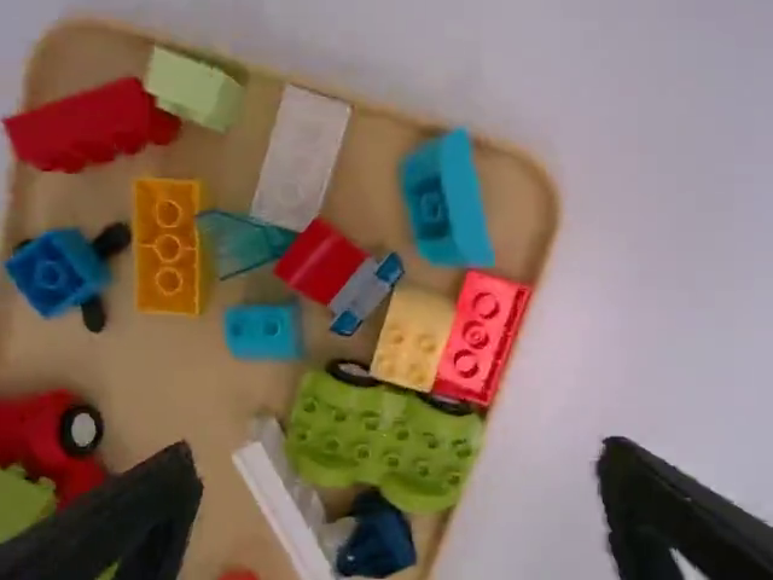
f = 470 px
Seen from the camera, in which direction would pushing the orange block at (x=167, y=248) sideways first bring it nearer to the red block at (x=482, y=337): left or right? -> Right
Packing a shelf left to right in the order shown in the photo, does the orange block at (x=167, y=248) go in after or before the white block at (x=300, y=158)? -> Before
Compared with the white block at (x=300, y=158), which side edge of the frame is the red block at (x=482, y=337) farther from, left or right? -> Left
